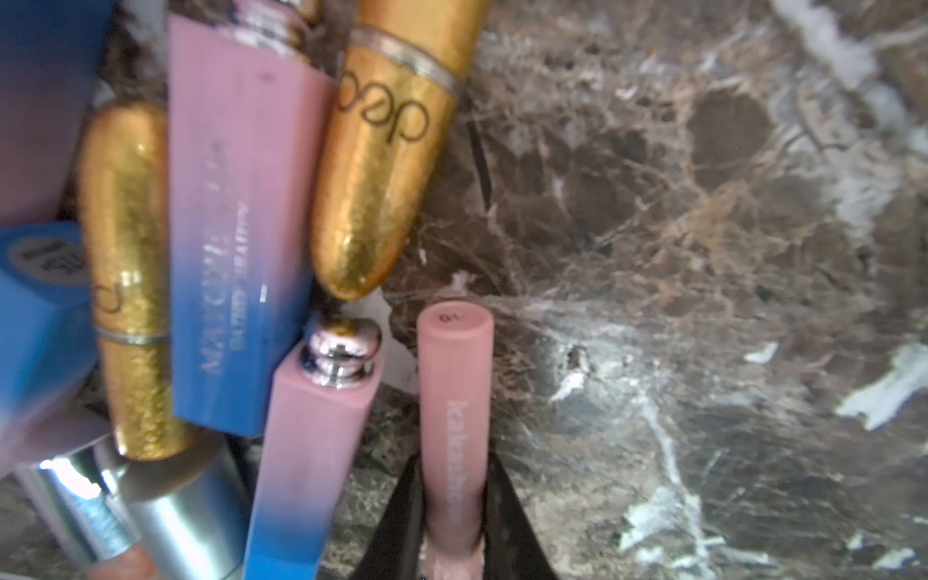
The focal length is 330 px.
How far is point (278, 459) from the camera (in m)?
0.071
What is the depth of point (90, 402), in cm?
9.4
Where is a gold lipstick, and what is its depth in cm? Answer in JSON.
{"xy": [413, 39], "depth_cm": 4.7}
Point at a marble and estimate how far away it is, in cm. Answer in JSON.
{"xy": [674, 210], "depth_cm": 7.0}
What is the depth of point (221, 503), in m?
0.085
